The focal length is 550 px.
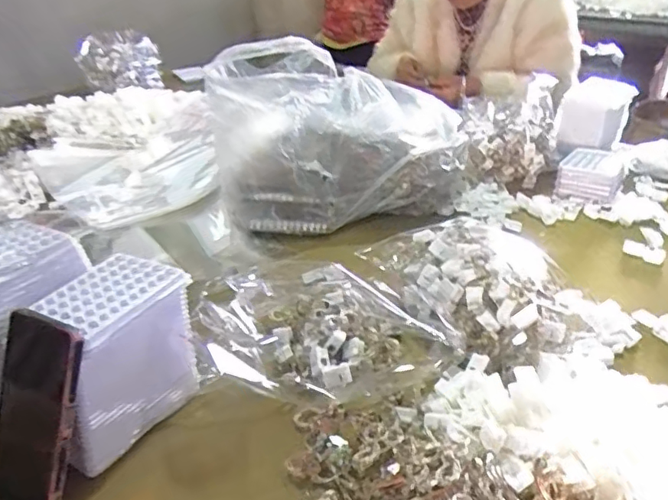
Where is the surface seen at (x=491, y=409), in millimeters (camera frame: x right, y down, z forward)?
(144, 145, 485)

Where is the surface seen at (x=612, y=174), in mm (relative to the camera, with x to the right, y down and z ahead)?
(476, -129, 907)

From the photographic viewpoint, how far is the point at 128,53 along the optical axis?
149.6cm

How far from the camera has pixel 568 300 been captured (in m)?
0.60

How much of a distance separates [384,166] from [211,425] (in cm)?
47.4

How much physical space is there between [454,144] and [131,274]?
555 mm

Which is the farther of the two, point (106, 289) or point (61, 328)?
point (106, 289)

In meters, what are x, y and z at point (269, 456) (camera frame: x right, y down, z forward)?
(-0.057, 0.187, 0.501)

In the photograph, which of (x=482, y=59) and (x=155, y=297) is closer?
(x=155, y=297)

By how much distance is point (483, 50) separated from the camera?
1395mm

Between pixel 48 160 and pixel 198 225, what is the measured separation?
39.2cm

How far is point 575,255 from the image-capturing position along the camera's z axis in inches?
30.27

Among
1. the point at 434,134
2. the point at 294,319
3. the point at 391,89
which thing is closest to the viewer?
the point at 294,319

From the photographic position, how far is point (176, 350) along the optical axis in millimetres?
554

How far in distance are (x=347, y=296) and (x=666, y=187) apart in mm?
662

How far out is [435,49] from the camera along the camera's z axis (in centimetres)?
144.8

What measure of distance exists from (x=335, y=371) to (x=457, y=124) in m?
0.54

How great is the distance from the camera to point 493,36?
4.484 ft

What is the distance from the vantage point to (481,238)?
2.089 feet

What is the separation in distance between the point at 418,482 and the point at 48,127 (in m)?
1.12

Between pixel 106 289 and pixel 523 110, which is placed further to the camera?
pixel 523 110

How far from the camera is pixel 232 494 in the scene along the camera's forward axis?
476 mm

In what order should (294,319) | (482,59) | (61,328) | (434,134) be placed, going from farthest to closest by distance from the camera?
1. (482,59)
2. (434,134)
3. (294,319)
4. (61,328)
